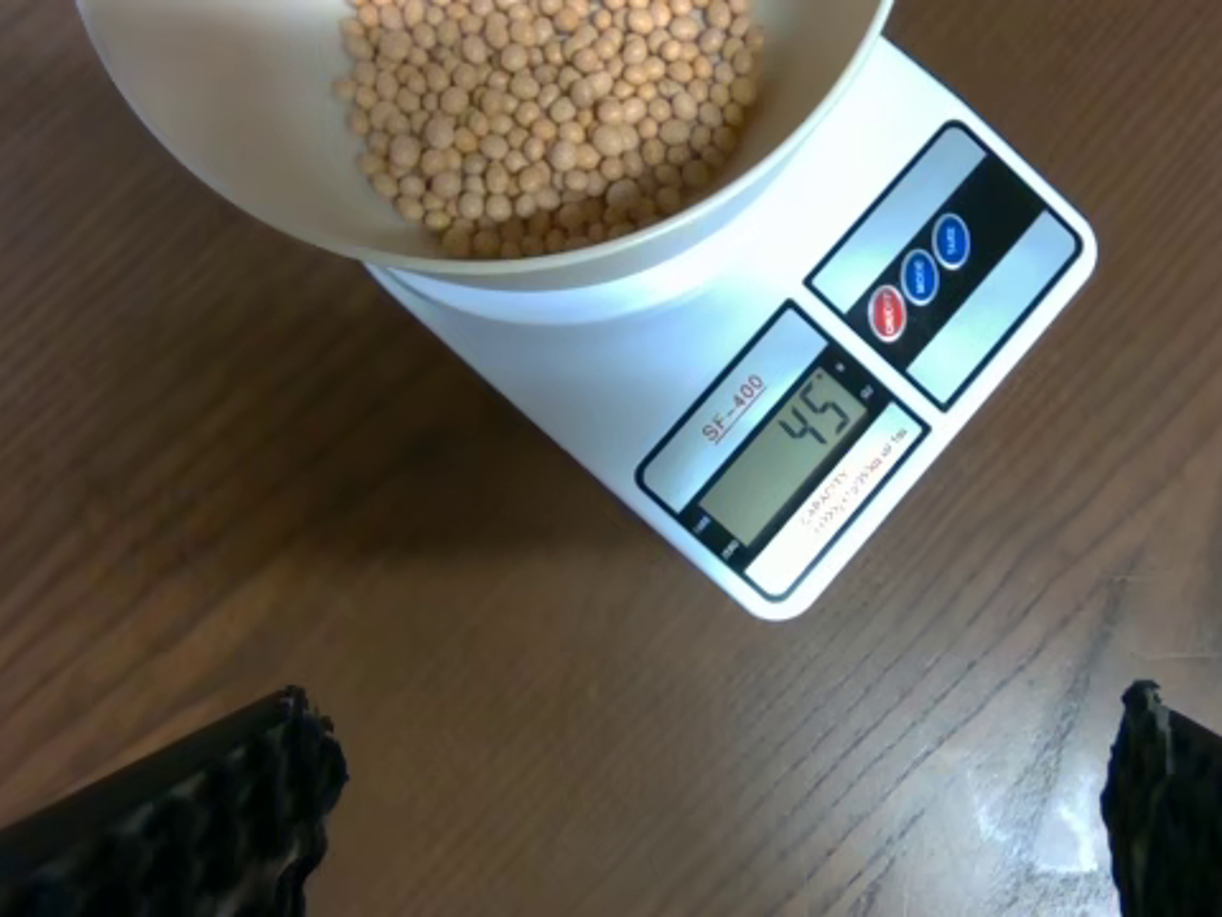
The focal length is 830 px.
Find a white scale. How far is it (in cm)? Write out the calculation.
Location: (759, 406)
Opposite edges: (574, 454), (919, 66)
Size in pixels = sqrt((919 - 574)**2 + (454 - 66)**2) = 519 px
True size ~ 15.4 cm
Depth = focal length * true size / size in pixels = 830 * 15.4 / 519 = 24.6 cm
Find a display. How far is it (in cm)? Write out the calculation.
Location: (815, 421)
Opposite edges: (721, 523), (844, 391)
Size in pixels = sqrt((844 - 721)**2 + (523 - 391)**2) = 180 px
True size ~ 5.2 cm
Depth = focal length * true size / size in pixels = 830 * 5.2 / 180 = 24.0 cm
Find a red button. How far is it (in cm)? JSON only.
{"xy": [889, 317], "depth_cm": 24.2}
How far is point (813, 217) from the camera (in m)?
0.241
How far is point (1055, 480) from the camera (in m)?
0.254
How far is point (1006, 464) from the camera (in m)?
0.255
